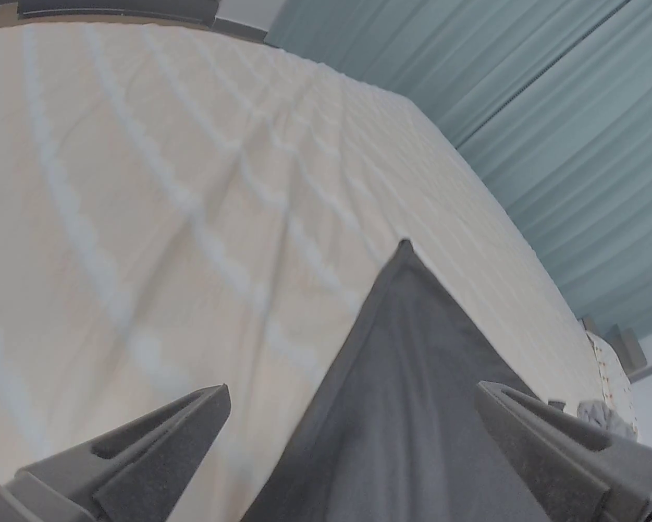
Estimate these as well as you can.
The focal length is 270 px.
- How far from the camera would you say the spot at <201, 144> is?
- Roughly 22cm.
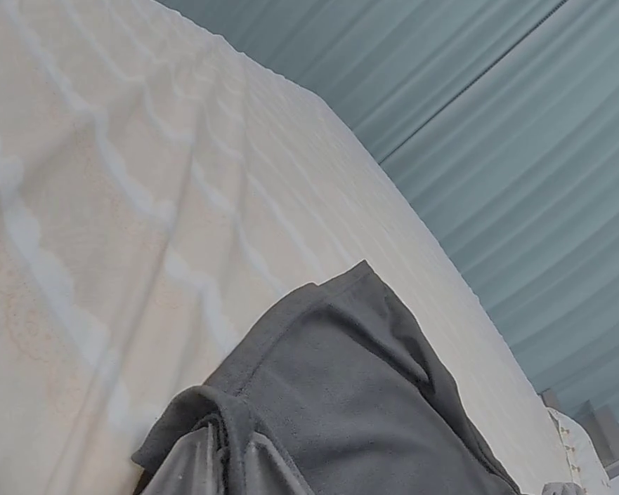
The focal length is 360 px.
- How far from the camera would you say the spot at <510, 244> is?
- Roughly 147cm.
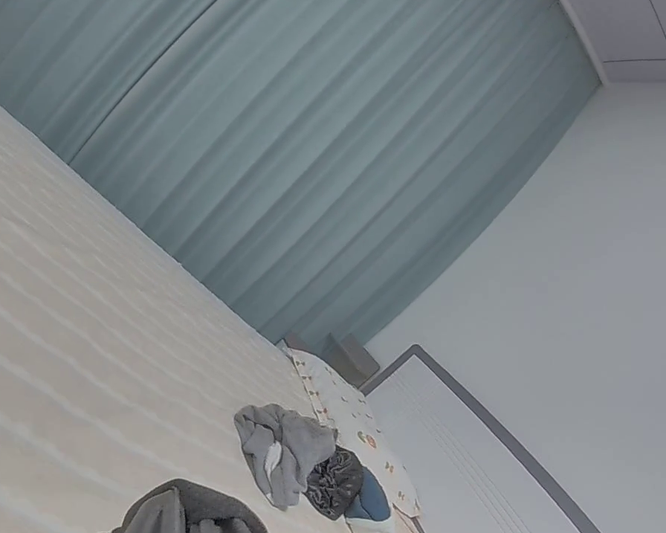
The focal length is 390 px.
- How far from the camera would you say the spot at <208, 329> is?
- Roughly 101cm.
